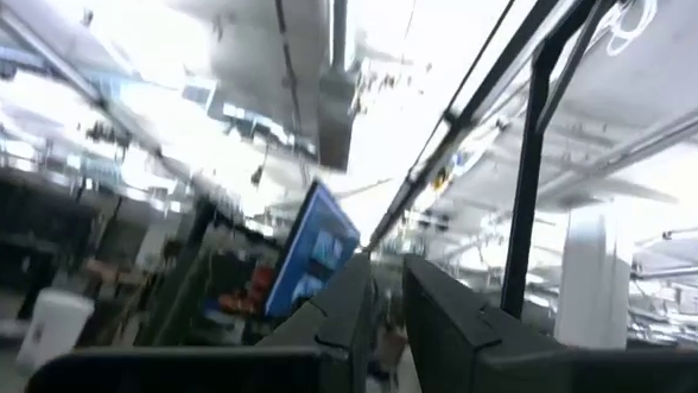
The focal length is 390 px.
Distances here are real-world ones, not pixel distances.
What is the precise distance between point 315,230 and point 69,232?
14.955ft

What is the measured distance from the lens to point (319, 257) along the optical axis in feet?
4.17

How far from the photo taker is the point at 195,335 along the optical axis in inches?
45.21

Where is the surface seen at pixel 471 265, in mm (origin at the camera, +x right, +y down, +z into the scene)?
(1438, 808, 4479)

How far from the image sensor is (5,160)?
4365mm

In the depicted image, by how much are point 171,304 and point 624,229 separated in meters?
3.68

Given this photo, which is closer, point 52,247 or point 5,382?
point 5,382

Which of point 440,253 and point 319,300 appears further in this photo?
point 440,253

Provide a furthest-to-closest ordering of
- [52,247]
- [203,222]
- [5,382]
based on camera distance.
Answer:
1. [52,247]
2. [5,382]
3. [203,222]

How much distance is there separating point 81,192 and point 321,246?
14.857ft

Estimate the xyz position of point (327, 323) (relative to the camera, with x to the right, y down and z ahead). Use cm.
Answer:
(-0.4, 2.2, 6.6)

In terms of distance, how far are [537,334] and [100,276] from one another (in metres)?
5.45

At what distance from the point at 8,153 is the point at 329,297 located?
5.83 meters

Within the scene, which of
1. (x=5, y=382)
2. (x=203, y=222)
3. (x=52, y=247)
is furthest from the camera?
(x=52, y=247)

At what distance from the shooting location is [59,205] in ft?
14.66

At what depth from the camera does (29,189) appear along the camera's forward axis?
172.86 inches

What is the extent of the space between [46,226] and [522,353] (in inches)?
219.76

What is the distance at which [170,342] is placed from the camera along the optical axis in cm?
65.2

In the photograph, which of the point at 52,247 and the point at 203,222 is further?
the point at 52,247

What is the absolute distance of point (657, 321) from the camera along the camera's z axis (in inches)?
156.30

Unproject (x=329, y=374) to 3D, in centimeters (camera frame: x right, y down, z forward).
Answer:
(-0.2, 1.8, 3.9)

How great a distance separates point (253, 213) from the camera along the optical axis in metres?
4.75

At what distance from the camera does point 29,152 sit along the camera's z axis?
14.605ft
